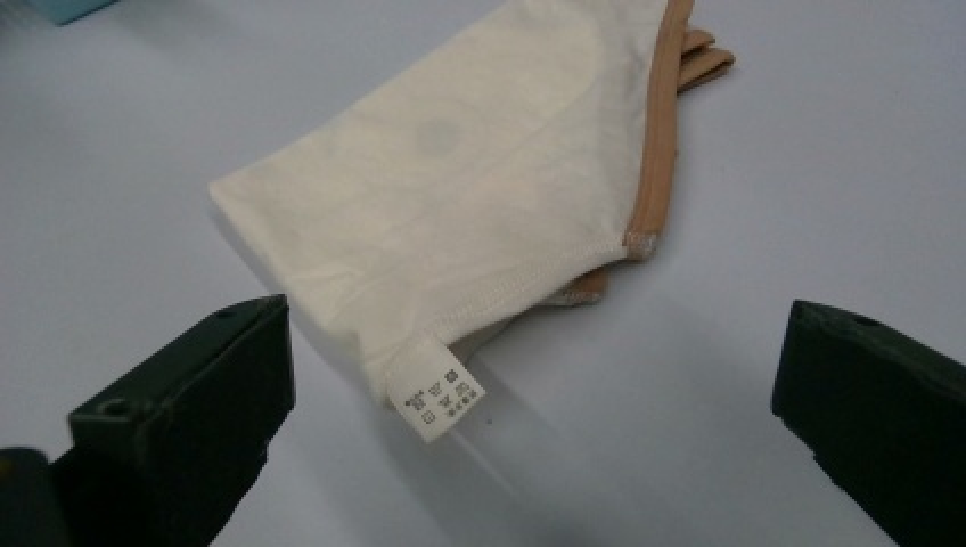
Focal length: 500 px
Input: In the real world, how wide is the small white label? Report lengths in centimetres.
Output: around 1.9 centimetres
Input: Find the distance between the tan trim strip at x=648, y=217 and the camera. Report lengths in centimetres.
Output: around 16.9 centimetres
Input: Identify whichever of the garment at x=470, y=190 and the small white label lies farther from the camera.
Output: the garment
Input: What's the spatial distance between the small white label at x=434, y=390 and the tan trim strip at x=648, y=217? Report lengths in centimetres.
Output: around 9.5 centimetres
